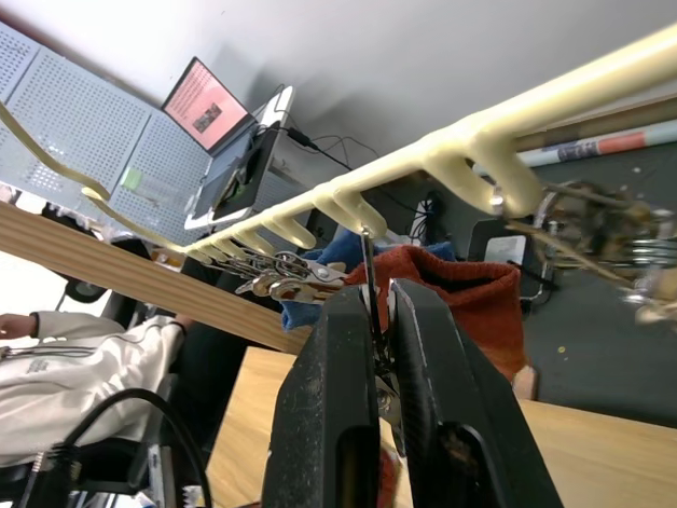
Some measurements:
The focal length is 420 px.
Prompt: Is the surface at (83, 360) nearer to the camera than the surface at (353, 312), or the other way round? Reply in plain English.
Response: It looks like the surface at (353, 312) is nearer.

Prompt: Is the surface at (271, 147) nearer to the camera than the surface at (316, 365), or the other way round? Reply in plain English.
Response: It looks like the surface at (316, 365) is nearer.

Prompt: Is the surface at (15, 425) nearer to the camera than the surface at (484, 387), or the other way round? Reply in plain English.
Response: It looks like the surface at (484, 387) is nearer.

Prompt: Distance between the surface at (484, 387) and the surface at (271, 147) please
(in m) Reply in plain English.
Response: Close to 1.043 m.

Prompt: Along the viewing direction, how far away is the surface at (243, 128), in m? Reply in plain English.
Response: It's about 1.238 m away.

